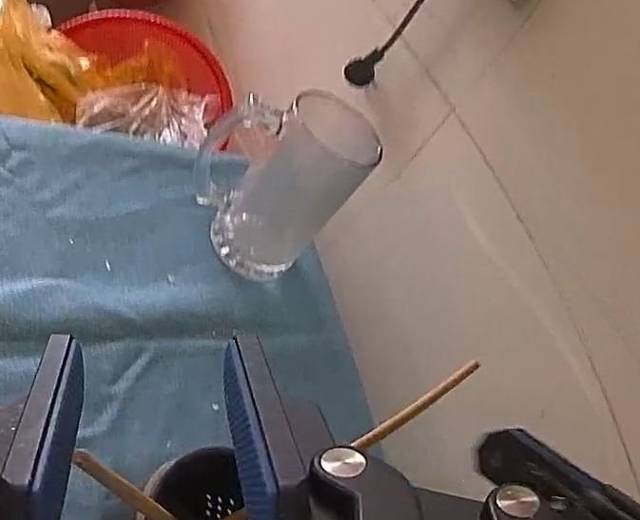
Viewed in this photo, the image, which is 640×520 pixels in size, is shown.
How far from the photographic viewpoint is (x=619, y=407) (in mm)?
432

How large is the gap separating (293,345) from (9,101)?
0.486 metres

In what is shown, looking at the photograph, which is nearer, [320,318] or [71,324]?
[71,324]

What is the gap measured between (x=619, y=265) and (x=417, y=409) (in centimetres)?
26.7

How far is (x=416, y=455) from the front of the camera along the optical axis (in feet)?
1.974

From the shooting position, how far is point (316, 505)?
0.085 m

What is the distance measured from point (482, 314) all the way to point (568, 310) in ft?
0.312

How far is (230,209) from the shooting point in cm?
48.4

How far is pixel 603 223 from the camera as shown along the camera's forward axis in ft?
1.497

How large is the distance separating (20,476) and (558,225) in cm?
49.5

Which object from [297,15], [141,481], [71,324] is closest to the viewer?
[141,481]

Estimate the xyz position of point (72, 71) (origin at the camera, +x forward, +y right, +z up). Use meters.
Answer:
(0.739, -0.341, 0.266)

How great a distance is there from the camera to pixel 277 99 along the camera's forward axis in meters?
0.845

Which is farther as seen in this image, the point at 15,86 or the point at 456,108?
the point at 15,86

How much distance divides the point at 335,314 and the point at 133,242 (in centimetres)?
19.5

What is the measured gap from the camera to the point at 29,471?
7.2 cm

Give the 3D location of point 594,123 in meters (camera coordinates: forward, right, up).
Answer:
(0.460, 0.245, 0.107)

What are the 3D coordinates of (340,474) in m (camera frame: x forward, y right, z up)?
(0.085, 0.005, -0.032)

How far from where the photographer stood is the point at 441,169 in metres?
0.600

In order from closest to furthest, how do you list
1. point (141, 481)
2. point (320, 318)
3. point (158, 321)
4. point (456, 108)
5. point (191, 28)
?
point (141, 481) < point (158, 321) < point (320, 318) < point (456, 108) < point (191, 28)

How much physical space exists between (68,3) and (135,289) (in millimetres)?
1157

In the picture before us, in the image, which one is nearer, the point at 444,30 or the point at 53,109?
the point at 444,30

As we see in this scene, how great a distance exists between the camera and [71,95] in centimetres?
73.0
